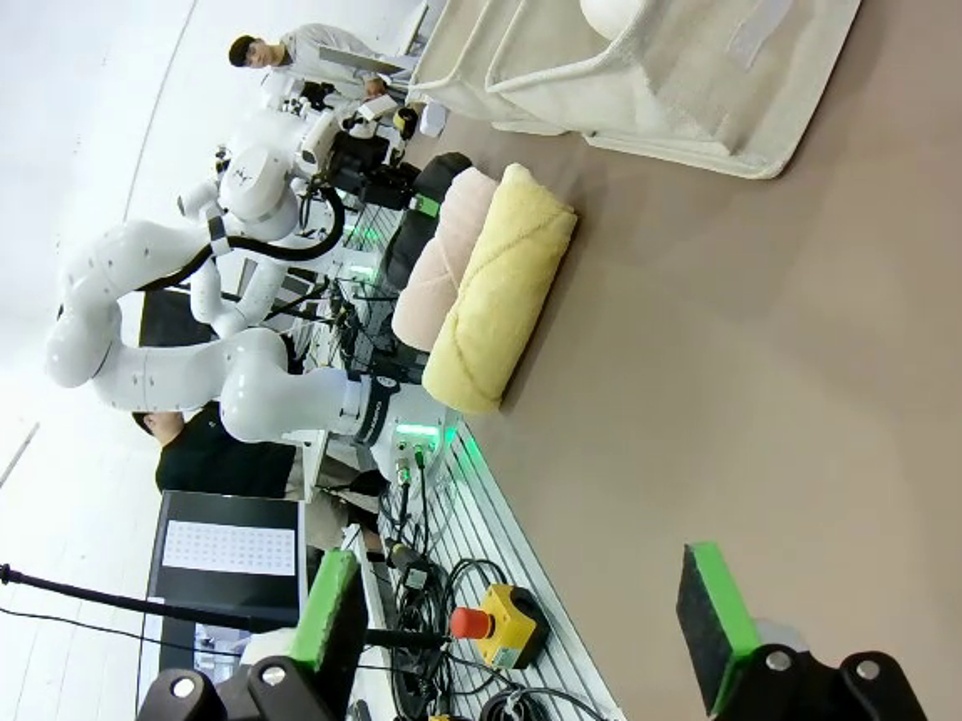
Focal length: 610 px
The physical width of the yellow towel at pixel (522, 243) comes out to 76 millimeters.
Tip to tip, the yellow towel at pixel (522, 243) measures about 218 millimeters.
